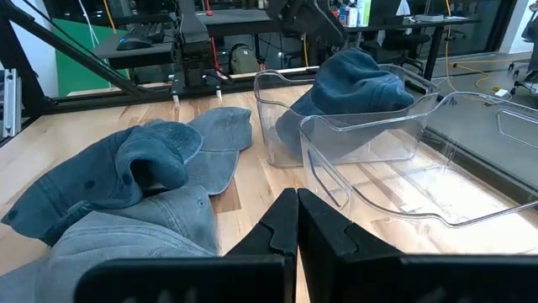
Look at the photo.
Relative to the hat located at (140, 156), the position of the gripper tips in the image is lower.
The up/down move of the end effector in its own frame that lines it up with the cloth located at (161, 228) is 0.08 meters down.
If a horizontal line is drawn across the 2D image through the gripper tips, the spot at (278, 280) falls below it.
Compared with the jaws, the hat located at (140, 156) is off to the left.
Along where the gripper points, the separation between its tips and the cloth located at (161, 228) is 0.09 meters.
